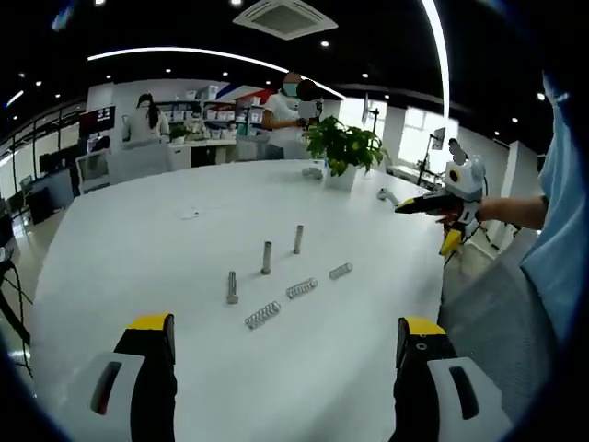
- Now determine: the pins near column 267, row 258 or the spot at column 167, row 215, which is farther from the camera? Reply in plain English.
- In this photo, of the pins near column 267, row 258 and the spot at column 167, row 215, the more distant one is the spot at column 167, row 215.
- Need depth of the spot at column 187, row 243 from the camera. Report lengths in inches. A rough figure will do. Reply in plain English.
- The spot at column 187, row 243 is at a depth of 14 inches.
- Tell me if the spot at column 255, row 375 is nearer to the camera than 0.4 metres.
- Yes
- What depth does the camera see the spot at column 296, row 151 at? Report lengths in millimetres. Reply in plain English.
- The spot at column 296, row 151 is at a depth of 1560 millimetres.
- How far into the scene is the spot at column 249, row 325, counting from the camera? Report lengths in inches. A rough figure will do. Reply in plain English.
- The spot at column 249, row 325 appears at a camera distance of 9 inches.
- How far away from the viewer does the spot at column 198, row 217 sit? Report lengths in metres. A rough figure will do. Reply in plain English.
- The camera sees the spot at column 198, row 217 at a depth of 0.46 metres.
